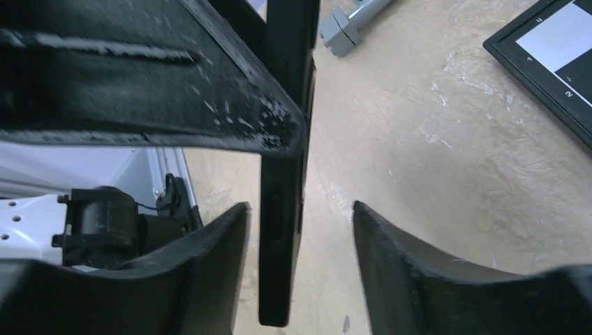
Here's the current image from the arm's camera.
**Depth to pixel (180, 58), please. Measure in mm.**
about 76 millimeters

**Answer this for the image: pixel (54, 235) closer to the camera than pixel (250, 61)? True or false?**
false

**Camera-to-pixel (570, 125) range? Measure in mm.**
about 184 millimeters

